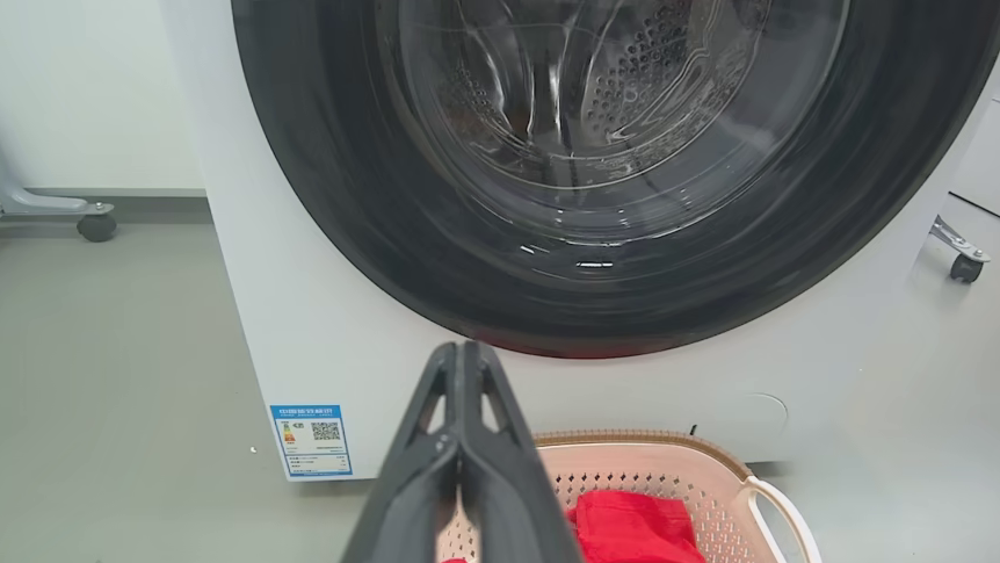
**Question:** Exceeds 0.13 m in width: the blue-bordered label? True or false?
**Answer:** false

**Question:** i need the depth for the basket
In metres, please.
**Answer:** 0.506

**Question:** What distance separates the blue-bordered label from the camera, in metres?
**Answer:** 0.564

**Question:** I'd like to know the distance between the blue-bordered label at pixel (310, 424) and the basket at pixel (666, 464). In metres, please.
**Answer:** 0.339

